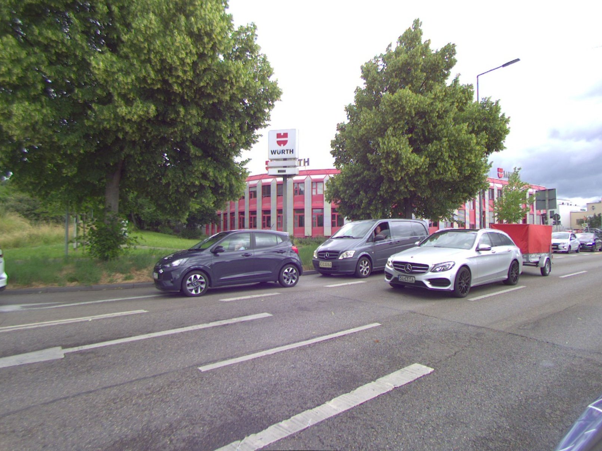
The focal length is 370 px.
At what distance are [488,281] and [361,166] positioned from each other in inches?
431

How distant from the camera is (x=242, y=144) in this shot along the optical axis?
13.0 meters

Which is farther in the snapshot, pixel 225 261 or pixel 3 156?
pixel 3 156

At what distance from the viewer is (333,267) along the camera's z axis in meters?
11.6

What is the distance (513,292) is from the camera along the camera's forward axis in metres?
8.54

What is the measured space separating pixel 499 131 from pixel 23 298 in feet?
65.7

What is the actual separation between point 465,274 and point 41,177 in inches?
481

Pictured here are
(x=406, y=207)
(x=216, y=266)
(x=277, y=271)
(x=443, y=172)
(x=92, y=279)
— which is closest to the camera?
(x=216, y=266)

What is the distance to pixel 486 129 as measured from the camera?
17629 mm

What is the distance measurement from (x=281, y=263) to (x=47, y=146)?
22.8 feet

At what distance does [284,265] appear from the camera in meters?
9.49

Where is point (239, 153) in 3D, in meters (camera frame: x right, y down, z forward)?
(-2.16, -2.44, 13.10)

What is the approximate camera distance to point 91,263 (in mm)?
11193

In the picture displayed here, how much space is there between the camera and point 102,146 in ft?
40.1

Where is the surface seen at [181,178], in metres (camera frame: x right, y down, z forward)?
(-3.68, -1.41, 11.52)

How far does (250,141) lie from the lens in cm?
1237

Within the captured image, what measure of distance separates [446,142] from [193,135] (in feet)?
37.3

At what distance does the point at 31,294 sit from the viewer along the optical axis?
9.05m

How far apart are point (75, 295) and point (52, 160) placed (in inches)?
236

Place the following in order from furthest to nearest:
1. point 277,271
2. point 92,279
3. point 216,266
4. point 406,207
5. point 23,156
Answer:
point 406,207, point 23,156, point 92,279, point 277,271, point 216,266

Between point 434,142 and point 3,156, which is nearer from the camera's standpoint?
point 3,156

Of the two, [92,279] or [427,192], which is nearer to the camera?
[92,279]

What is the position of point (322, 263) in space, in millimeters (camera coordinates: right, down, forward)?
(684, 1158, 11782)
